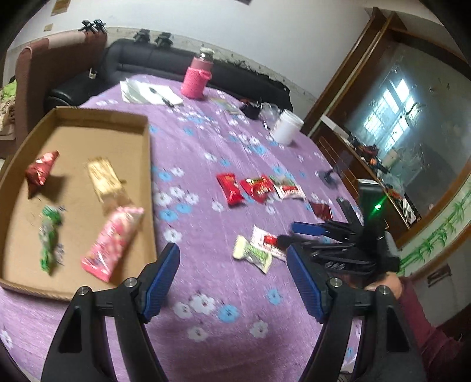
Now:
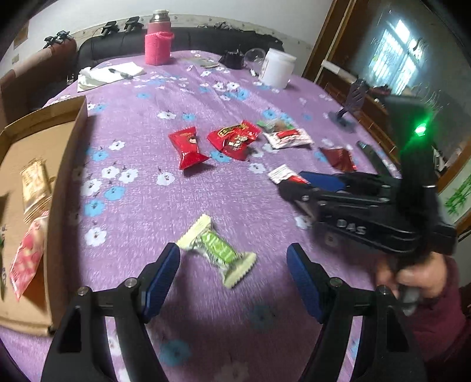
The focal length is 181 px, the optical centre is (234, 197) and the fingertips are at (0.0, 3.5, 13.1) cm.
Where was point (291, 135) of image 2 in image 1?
[292, 190]
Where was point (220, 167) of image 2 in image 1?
[249, 205]
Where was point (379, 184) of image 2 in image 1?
[348, 231]
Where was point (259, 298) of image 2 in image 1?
[273, 285]
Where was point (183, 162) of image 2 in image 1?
[231, 199]
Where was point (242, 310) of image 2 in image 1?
[264, 289]
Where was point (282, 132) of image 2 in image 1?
[286, 187]
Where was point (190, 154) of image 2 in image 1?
[236, 195]
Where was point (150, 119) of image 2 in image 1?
[199, 157]
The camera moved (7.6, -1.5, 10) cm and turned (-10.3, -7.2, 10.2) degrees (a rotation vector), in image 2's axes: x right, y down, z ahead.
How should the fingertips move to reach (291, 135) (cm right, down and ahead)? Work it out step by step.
In image 1: (292, 190)
Lens distortion: small
With the camera's turn undone = (292, 190) rotated by (10.3, 7.2, -10.2) degrees = (315, 142)
Parallax in x = 315 - 291 = 24 px
Pixels from centre = 315 - 234 = 81 px
Depth = (focal length · move right - pixels from centre · move ahead) / parallax = (181 · 7.6 - 81 · 10) / 24 = (1375.6 - 810) / 24 = 565.6 / 24 = 23.6 cm
Right of the camera ≈ 8.1 cm
Down from the camera ≈ -8.7 cm
From the fingertips = (right, down, depth) - fingertips = (8.1, -8.7, 23.6) - (0.0, 3.5, 13.1) = (8.1, -12.2, 10.5) cm
Between the fingers? no
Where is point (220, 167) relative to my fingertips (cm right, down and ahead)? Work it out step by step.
In image 1: (249, 205)
Lens distortion: small
With the camera's turn undone = (249, 205) rotated by (10.3, 7.2, -10.2) degrees = (271, 167)
Parallax in x = 271 - 220 = 51 px
Pixels from centre = 271 - 234 = 37 px
Depth = (focal length · move right - pixels from centre · move ahead) / parallax = (181 · 7.6 - 37 · 10) / 51 = (1375.6 - 370) / 51 = 1005.6 / 51 = 19.7 cm
Right of the camera = (x - centre x) · depth / focal length = (220 - 234) · 19.7 / 181 = -1.5 cm
Down from the camera = (y - centre y) · depth / focal length = (167 - 197) · 19.7 / 181 = -3.3 cm
From the fingertips = (right, down, depth) - fingertips = (-1.5, -3.3, 19.7) - (0.0, 3.5, 13.1) = (-1.5, -6.8, 6.6) cm
Between the fingers? no
